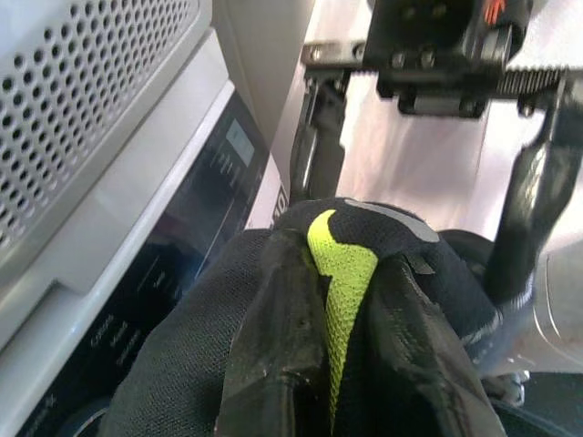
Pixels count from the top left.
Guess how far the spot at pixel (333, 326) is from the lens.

6.8 centimeters

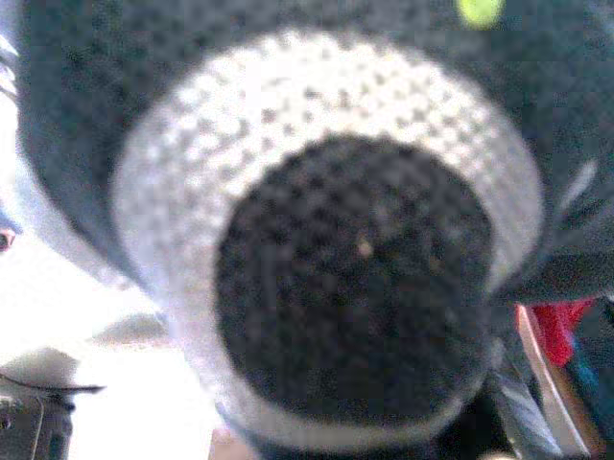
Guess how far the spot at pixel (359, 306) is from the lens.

6.9 centimeters

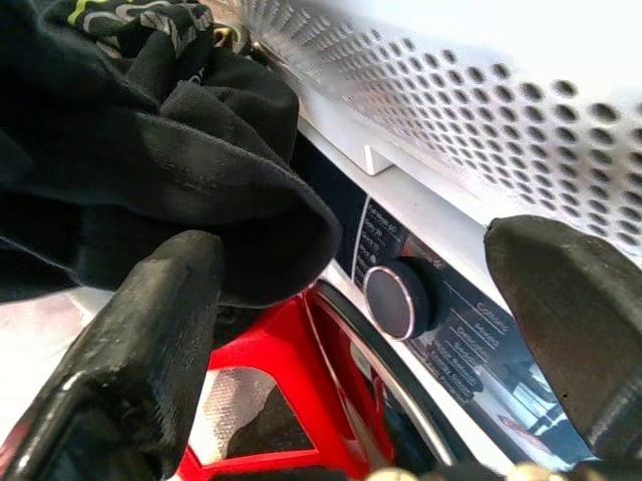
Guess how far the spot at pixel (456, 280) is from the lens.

21.0 centimeters

